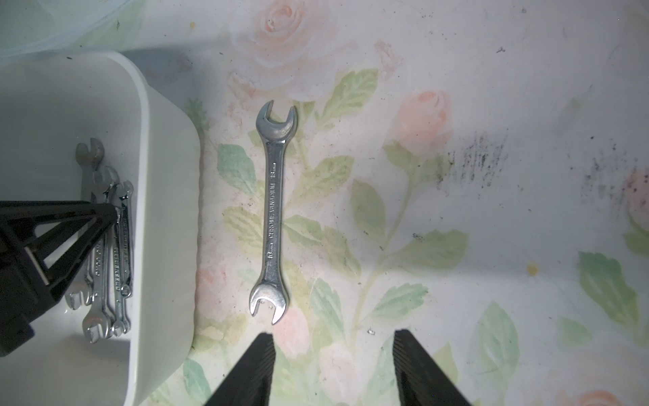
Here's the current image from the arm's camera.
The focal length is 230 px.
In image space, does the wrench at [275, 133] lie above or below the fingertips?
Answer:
above
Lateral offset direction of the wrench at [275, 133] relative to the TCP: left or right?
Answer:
left
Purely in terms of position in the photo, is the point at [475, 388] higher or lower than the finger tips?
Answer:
lower
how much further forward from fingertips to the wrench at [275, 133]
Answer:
14.0 centimeters
